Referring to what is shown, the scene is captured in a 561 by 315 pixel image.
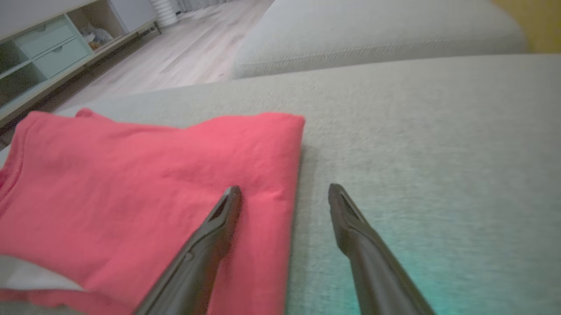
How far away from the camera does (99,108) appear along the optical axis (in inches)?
12.71

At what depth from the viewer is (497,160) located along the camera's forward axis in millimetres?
117

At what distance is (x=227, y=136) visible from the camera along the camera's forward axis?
0.129 m

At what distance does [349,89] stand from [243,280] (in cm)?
18.7

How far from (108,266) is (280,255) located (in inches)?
3.06

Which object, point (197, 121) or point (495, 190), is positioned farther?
point (197, 121)

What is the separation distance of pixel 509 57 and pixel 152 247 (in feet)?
1.152

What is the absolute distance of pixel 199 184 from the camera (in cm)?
11.2

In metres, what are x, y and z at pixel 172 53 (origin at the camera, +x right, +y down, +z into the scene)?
(-0.908, -1.026, 1.788)

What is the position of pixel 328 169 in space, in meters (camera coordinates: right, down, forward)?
(0.030, -0.003, 0.136)

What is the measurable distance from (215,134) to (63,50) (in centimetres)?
227.3

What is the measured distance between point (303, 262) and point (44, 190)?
159 mm

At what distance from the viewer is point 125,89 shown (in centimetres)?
144.3

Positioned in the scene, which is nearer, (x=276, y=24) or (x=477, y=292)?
(x=477, y=292)

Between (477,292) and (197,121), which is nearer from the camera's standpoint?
(477,292)

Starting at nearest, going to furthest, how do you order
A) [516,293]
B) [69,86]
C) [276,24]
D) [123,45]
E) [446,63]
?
[516,293]
[446,63]
[276,24]
[69,86]
[123,45]

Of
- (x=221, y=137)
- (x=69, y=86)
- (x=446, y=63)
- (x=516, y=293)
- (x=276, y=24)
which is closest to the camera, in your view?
(x=516, y=293)

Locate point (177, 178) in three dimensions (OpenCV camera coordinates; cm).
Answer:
(-5.4, 0.2, 11.3)

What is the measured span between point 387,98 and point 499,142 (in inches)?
3.25

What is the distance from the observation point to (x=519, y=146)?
121 millimetres

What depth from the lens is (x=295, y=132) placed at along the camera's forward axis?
0.428 ft

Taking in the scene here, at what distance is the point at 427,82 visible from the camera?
18.8 centimetres

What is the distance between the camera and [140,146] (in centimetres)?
12.7
